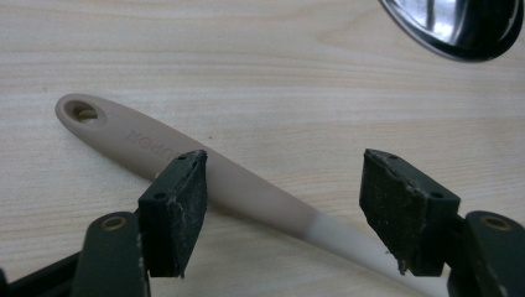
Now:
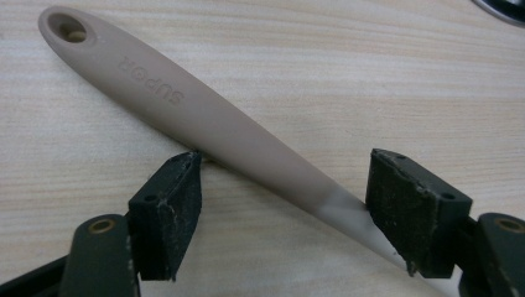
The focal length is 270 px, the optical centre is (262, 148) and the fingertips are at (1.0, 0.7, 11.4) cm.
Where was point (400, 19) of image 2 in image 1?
[364, 59]
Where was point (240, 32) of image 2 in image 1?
[238, 76]
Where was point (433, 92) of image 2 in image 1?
[397, 116]
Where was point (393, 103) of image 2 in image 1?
[365, 127]
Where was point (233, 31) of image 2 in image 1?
[232, 76]
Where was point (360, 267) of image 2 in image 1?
[348, 273]
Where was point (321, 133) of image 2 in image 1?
[309, 154]
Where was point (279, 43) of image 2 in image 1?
[270, 84]
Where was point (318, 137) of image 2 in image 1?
[307, 158]
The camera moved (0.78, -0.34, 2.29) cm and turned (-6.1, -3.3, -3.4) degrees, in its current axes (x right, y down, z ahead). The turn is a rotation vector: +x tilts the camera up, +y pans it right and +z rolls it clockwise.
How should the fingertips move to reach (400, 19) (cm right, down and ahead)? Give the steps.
Match in image 1: (364, 59)
Lens distortion: small, but there's too little parallax to triangulate reliably
Depth by eye ≈ 13.9 cm
Right of the camera ≈ 7.2 cm
Down from the camera ≈ -6.8 cm
Offset = (right, down, depth) - fingertips = (7.2, -6.8, 13.9) - (1.0, 0.7, 11.4) = (6.2, -7.5, 2.5) cm
Between the fingers? no
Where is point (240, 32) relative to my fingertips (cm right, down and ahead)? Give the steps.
Match in image 1: (238, 76)
Lens distortion: small
Without the rotation = (238, 76) rotated by (6.1, 3.3, 3.4) degrees = (258, 44)
Disparity in x = 258 - 240 = 18 px
Pixels from centre = 258 - 262 = -4 px
Depth = (focal length × move right - pixels from centre × move ahead) / disparity = (270 × 0.78 - (-4) × 2.29) / 18 = (210.6 - (-9.16)) / 18 = 219.76 / 18 = 12.2 cm
Right of the camera = (x - centre x) × depth / focal length = (240 - 262) × 12.2 / 270 = -1.0 cm
Down from the camera = (y - centre y) × depth / focal length = (32 - 148) × 12.2 / 270 = -5.2 cm
Offset = (right, down, depth) - fingertips = (-1.0, -5.2, 12.2) - (1.0, 0.7, 11.4) = (-2.0, -5.9, 0.8) cm
Between the fingers? no
